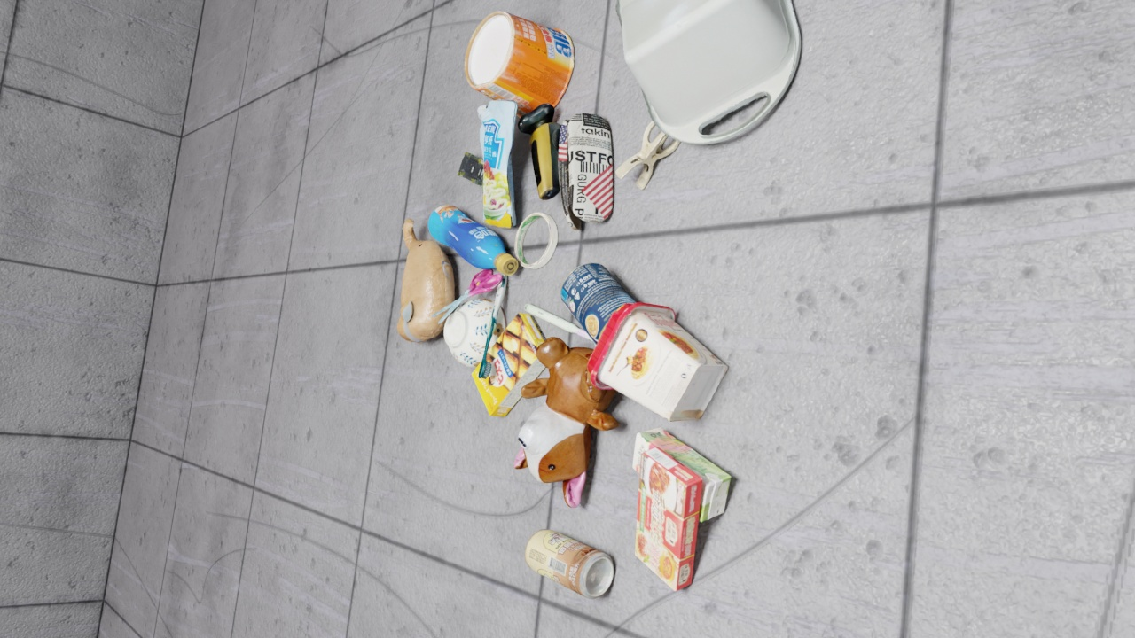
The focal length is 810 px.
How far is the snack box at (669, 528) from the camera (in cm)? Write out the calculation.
Edges: (674, 459), (660, 579)
Actual span across the view ≈ 13.7 cm
Apparent span = √((674 − 660)² + (579 − 459)²) = 121 px
Distance from the camera = focal length × actual span / apparent span = 810 × 13.7 / 121 = 91.7 cm
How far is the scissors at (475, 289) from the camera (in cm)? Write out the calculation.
Edges: (432, 315), (499, 272)
Actual span across the view ≈ 12.5 cm
Apparent span = √((499 − 432)² + (315 − 272)²) = 80 px
Distance from the camera = focal length × actual span / apparent span = 810 × 12.5 / 80 = 126.6 cm
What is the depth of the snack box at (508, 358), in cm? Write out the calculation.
Edges: (540, 329), (482, 400)
Actual span across the view ≈ 13.7 cm
Apparent span = √((540 − 482)² + (400 − 329)²) = 92 px
Distance from the camera = focal length × actual span / apparent span = 810 × 13.7 / 92 = 120.6 cm
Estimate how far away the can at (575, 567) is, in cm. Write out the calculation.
Edges: (526, 544), (612, 582)
Actual span across the view ≈ 12.1 cm
Apparent span = √((612 − 526)² + (582 − 544)²) = 94 px
Distance from the camera = focal length × actual span / apparent span = 810 × 12.1 / 94 = 104.3 cm
